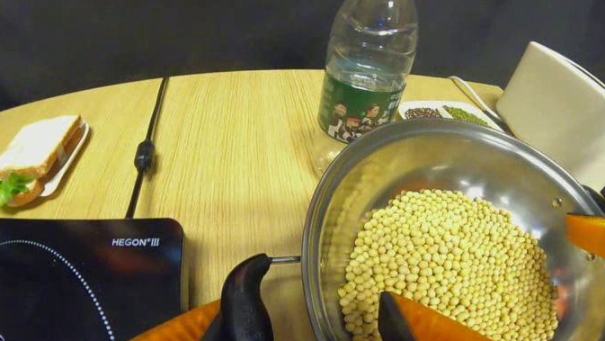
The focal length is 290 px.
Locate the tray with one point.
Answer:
(442, 112)

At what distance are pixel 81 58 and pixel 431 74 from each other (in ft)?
2.22

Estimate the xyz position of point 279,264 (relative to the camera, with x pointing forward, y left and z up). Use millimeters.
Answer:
(199, 17, -78)

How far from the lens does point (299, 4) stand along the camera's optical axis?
386mm

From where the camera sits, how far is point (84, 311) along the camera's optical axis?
0.11 meters

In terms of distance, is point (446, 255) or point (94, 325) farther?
point (446, 255)

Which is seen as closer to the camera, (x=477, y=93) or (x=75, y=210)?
(x=75, y=210)

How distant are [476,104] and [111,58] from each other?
0.65 metres

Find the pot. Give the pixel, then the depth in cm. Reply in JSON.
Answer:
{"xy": [464, 255], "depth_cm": 19.0}

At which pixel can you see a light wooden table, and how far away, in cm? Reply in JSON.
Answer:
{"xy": [235, 146], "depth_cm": 28.8}

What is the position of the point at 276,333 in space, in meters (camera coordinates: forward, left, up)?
(0.161, 0.018, -0.122)

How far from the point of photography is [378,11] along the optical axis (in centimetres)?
14.5

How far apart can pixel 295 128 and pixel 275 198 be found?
0.365 ft

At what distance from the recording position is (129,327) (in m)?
0.11

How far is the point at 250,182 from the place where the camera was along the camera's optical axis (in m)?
0.25

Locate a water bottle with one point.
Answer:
[369, 66]

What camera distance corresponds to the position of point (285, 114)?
1.102ft

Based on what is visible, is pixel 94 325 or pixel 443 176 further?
pixel 443 176

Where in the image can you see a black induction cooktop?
(63, 282)

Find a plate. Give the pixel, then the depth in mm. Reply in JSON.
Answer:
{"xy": [71, 165], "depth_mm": 250}

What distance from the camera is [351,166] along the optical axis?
0.556 ft

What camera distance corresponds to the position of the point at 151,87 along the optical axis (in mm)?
380

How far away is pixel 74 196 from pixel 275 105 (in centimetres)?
26.4
